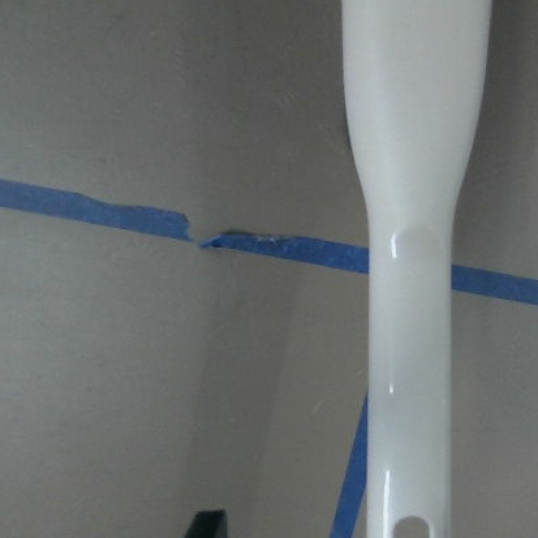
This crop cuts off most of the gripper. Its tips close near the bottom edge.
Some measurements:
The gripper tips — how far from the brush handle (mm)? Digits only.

124

